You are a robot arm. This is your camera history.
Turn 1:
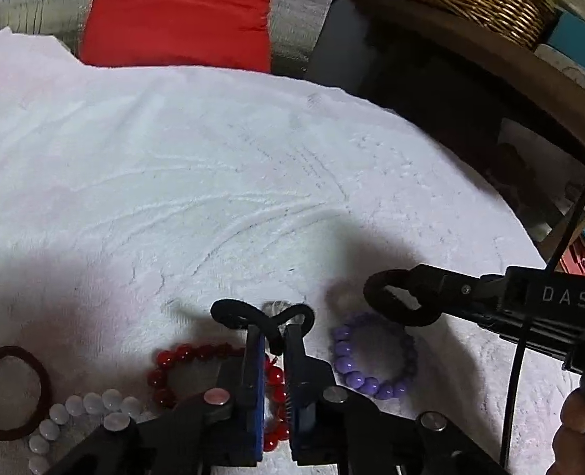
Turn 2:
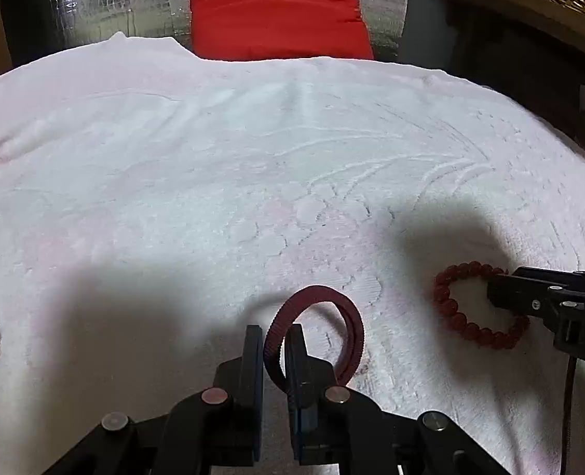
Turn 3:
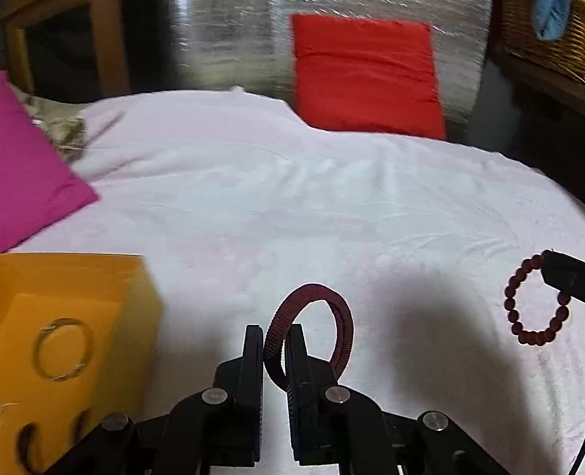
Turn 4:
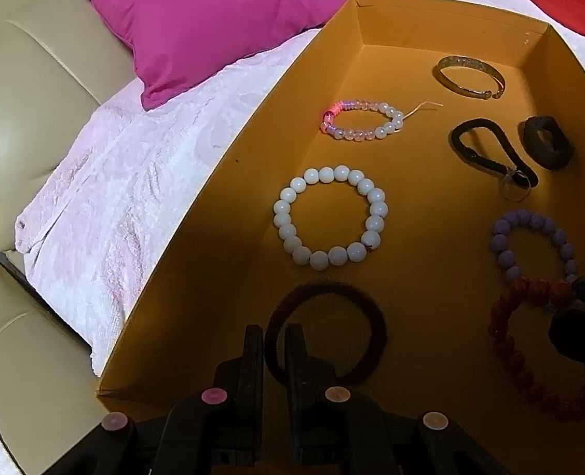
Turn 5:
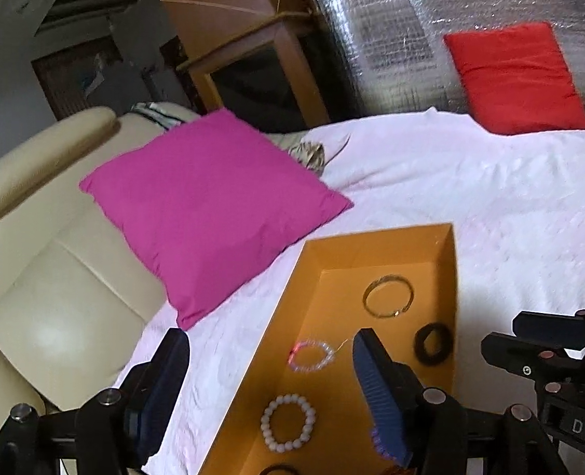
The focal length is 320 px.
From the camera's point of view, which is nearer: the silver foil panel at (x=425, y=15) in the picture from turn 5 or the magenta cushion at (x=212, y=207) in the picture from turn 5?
the magenta cushion
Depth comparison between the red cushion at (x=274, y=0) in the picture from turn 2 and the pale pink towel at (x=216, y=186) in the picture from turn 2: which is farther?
the red cushion
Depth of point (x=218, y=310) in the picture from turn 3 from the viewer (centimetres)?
26.6 cm
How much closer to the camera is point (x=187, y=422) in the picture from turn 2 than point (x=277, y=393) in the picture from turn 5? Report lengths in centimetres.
26.1 cm
